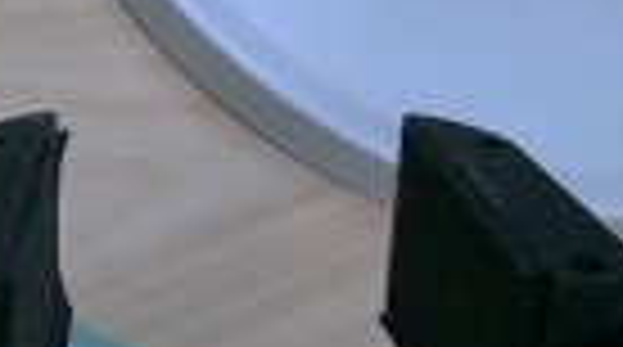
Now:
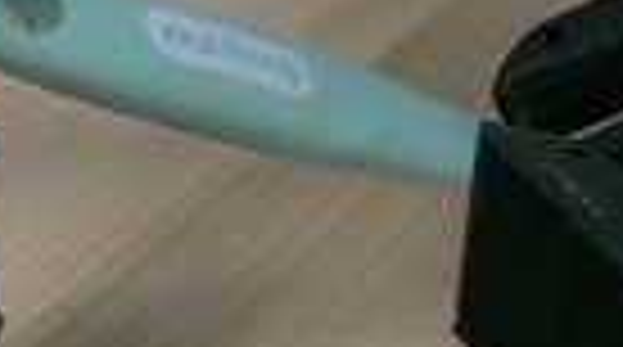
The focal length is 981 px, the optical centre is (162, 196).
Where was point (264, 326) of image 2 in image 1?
out of view
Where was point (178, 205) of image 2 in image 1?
out of view
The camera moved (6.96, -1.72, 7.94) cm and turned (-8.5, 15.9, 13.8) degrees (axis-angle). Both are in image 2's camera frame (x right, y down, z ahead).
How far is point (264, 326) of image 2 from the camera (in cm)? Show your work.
In image 1: out of view, so can't triangulate
Estimated depth ~ 15.1 cm
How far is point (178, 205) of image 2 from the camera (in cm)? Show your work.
In image 1: out of view, so can't triangulate
Estimated depth ~ 15.5 cm
